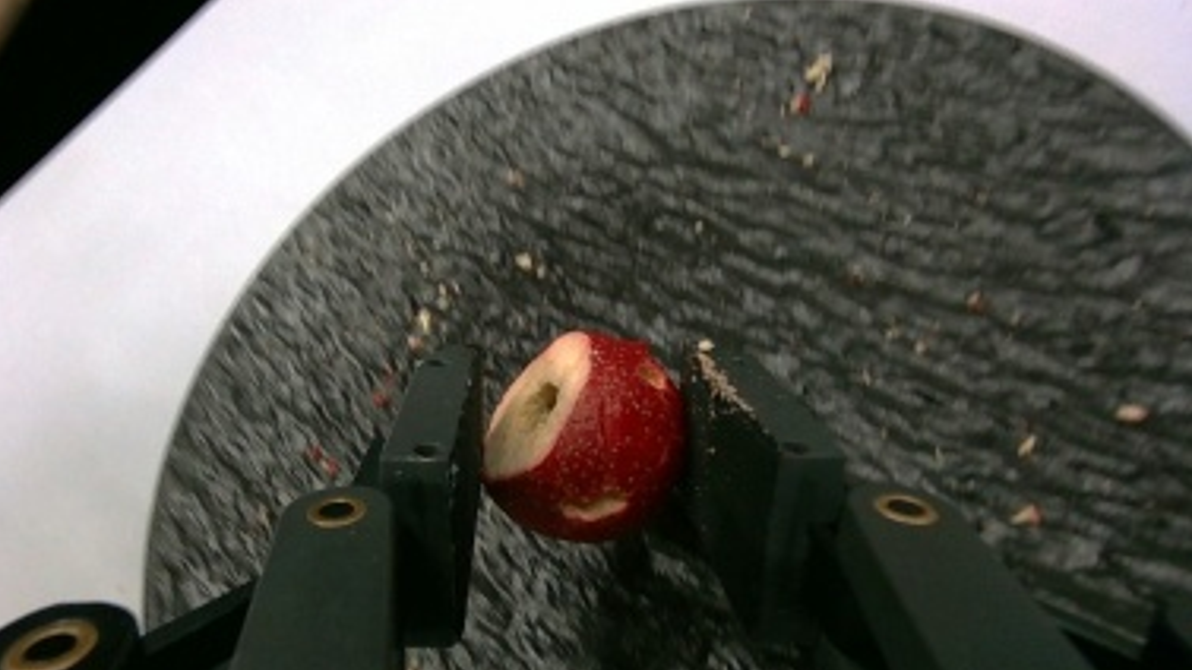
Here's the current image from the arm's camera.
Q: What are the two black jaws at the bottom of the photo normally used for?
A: Gripping and holding objects
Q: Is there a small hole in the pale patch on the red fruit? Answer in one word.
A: Yes
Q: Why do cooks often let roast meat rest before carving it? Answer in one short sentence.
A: Resting helps the meat keep its juices when it is cut.
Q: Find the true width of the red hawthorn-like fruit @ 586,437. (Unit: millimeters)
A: Approximately 26 mm
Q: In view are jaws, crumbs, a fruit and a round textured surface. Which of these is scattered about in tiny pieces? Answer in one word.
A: Crumbs
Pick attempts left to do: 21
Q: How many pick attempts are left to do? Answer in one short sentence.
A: There are 21 pick attempts left to do.
